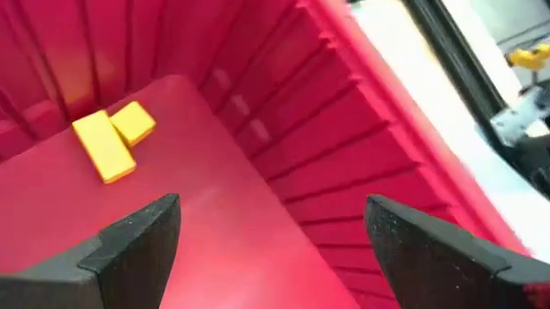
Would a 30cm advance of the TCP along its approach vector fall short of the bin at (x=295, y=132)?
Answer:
Nope.
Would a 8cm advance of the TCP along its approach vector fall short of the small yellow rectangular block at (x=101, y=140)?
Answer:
Yep.
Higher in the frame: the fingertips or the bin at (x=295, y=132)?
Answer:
The bin at (x=295, y=132).
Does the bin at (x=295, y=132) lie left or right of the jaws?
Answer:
right
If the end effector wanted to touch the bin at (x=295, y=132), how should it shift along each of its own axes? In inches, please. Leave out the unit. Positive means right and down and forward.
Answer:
[1.3, 0.8, 6.6]
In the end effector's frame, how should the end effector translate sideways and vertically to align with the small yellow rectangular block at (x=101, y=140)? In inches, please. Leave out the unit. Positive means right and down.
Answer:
[-5.5, 1.2]
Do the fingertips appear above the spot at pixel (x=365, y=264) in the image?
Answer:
Yep.
